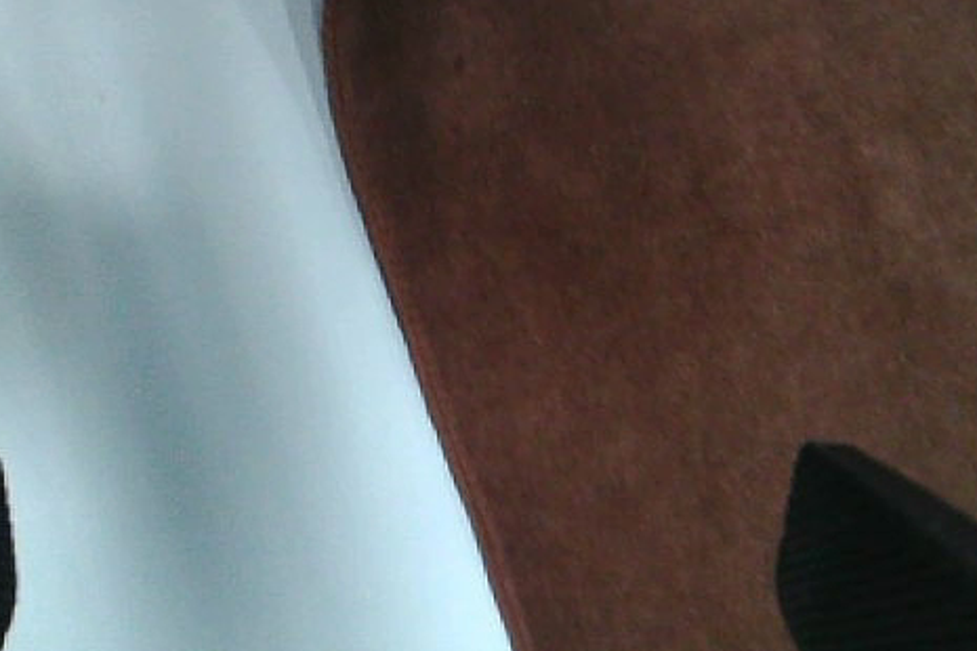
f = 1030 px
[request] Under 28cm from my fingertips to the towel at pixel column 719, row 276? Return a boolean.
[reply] true
